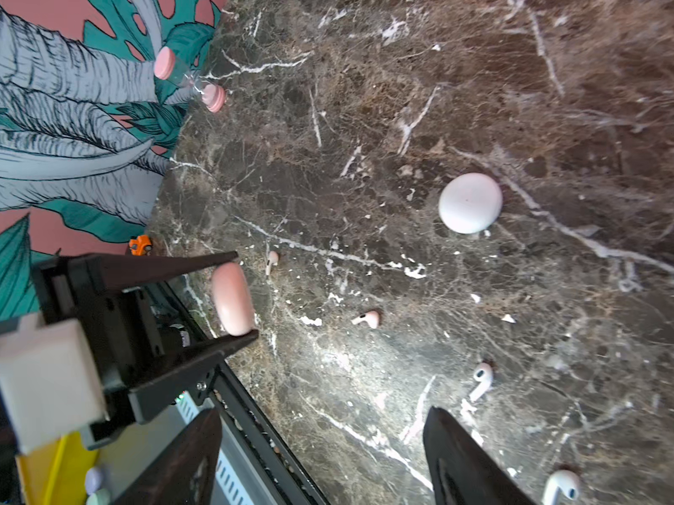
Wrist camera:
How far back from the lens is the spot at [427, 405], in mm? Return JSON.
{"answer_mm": 265}
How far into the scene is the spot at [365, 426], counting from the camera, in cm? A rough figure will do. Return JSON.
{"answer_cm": 29}
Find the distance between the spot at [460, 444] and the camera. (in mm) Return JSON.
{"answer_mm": 73}
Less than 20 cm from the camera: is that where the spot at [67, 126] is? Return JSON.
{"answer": false}
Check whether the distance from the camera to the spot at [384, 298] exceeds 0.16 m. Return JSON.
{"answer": true}
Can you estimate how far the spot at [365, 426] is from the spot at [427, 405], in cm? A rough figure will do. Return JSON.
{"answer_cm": 7}
